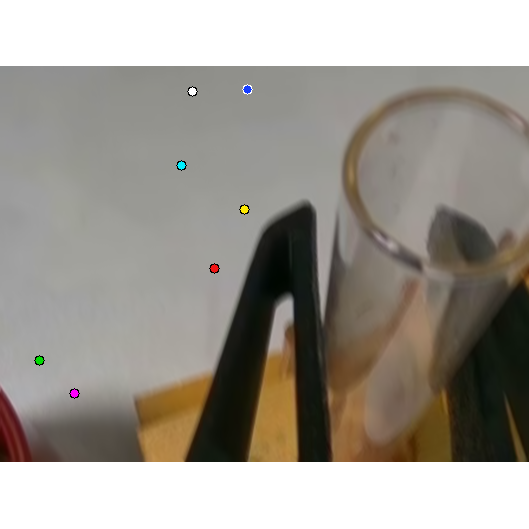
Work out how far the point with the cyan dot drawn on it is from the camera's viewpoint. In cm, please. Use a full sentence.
From the lens, the point with the cyan dot drawn on it is about 28 cm away.
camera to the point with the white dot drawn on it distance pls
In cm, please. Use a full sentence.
Along the camera's viewing axis, the point with the white dot drawn on it is 30 cm out.
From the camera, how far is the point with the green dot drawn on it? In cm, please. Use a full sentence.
Looking through the camera, the point with the green dot drawn on it is about 25 cm away.
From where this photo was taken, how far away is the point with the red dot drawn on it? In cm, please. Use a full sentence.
The estimated depth of the point with the red dot drawn on it from the camera is 27 cm.
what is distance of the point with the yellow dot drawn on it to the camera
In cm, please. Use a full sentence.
The depth of the point with the yellow dot drawn on it is 28 cm.
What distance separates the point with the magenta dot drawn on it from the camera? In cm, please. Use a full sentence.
Relative to the camera, the point with the magenta dot drawn on it sits at a depth of 25 cm.
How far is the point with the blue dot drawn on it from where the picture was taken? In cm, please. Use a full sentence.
The point with the blue dot drawn on it is at a depth of 30 cm.
